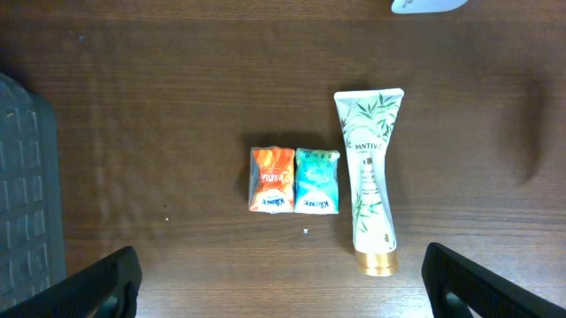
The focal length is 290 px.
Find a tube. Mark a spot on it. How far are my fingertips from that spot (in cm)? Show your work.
Where the fingertips would meet: pixel (281, 261), depth ≈ 9.5 cm
Tube: pixel (368, 107), depth ≈ 32.3 cm
Forward = object depth − fingertip depth = 32.3 − 9.5 = 22.8 cm
Right of the fingertips ≈ 9.5 cm
Down from the fingertips ≈ -9.3 cm
Straight-line distance = √(forward² + right² + down²) = √(22.8² + 9.5² + (-9.3)²) = 26.4 cm
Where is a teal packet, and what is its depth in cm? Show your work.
Position in the image: (317, 162)
Opposite edges: (316, 213), (317, 150)
Span in the image = √((317 − 316)² + (213 − 150)²) = 63 px
True span ≈ 7.2 cm
Distance = focal length × true span ÷ span in the image = 290 × 7.2 ÷ 63 = 33.1 cm
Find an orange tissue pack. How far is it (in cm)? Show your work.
Position in the image: (271, 169)
Opposite edges: (271, 212), (272, 147)
Span in the image = √((272 − 271)² + (212 − 147)²) = 65 px
True span ≈ 7.5 cm
Distance = focal length × true span ÷ span in the image = 290 × 7.5 ÷ 65 = 33.5 cm
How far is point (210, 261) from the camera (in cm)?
36.0
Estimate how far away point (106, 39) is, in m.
0.342
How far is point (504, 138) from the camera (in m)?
0.364
